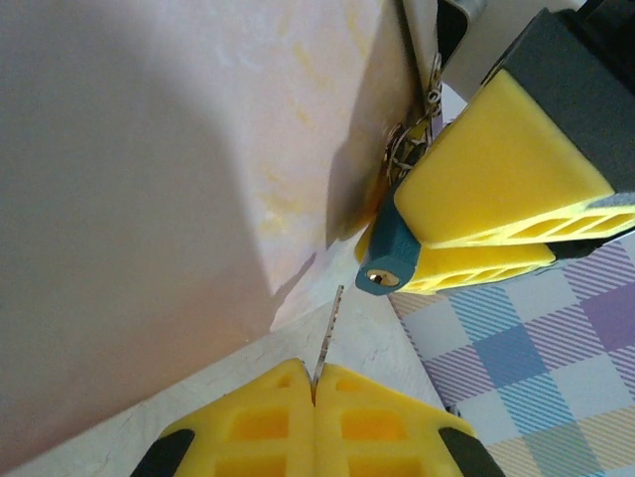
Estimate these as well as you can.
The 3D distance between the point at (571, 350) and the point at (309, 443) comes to 70.8 cm.
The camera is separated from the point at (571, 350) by 61.5 cm.
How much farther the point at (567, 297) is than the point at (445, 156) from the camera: 52.0 cm.
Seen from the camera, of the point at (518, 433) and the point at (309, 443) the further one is the point at (518, 433).
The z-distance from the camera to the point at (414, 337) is 69.9 cm.
